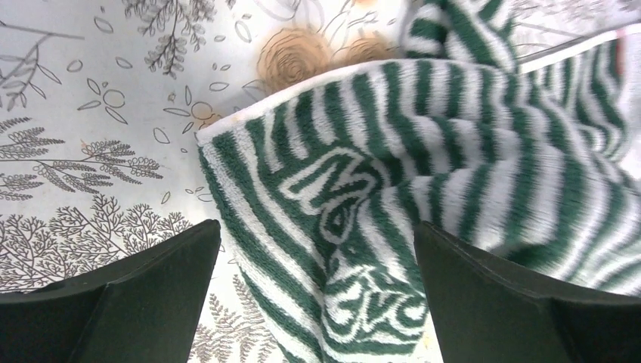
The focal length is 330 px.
the towel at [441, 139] forward separation from the gripper tips along the gripper's axis ... 3.6 centimeters
the towel lateral offset from jaws ... 6.0 centimeters right
